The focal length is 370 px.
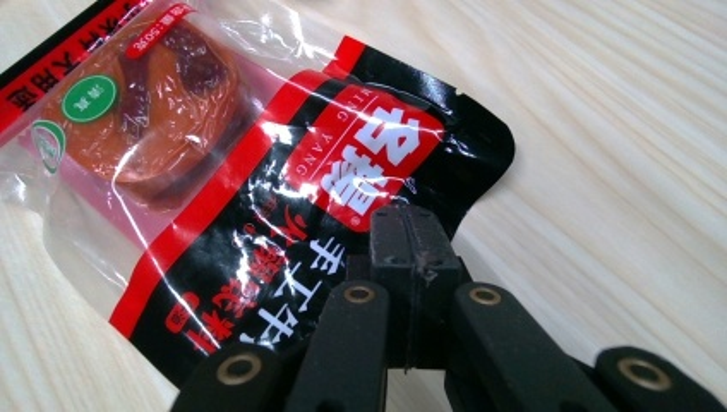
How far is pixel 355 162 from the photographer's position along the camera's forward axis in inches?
3.80

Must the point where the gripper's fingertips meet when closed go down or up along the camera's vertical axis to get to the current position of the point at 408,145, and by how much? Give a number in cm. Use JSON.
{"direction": "up", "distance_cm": 2.2}

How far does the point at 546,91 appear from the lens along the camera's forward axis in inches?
5.18

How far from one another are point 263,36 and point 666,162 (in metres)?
0.150

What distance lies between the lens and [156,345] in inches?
3.59

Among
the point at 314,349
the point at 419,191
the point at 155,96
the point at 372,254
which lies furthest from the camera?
the point at 155,96

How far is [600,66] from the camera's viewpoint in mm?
134

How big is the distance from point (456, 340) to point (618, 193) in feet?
0.276

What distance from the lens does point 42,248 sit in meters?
0.121

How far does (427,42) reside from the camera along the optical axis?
14.3 cm

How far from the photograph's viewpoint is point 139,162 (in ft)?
0.325

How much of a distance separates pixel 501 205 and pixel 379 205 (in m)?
0.046

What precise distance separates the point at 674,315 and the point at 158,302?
13.8cm

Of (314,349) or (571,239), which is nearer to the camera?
(314,349)

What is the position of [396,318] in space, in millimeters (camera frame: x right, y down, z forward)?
(7, 23, 75)

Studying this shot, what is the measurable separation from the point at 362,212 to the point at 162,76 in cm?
9.2

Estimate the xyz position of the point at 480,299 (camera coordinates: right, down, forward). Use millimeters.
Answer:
(21, 17, 68)

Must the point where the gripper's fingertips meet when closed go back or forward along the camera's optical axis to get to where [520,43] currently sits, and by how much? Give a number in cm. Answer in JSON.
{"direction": "forward", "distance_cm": 2.7}

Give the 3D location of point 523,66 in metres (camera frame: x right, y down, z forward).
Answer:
(0.059, -0.051, 0.136)

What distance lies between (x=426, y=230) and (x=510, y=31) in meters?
0.102

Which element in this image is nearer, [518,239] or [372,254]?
[372,254]

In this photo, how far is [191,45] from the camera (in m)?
0.125

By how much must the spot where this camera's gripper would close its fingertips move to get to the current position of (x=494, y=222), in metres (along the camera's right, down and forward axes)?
(0.032, -0.001, 0.004)

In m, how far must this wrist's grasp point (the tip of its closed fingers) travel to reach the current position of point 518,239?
0.039

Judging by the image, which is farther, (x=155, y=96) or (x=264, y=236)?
(x=155, y=96)

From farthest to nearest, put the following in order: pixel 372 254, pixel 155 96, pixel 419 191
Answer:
pixel 155 96
pixel 419 191
pixel 372 254

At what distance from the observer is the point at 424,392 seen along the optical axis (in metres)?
0.098
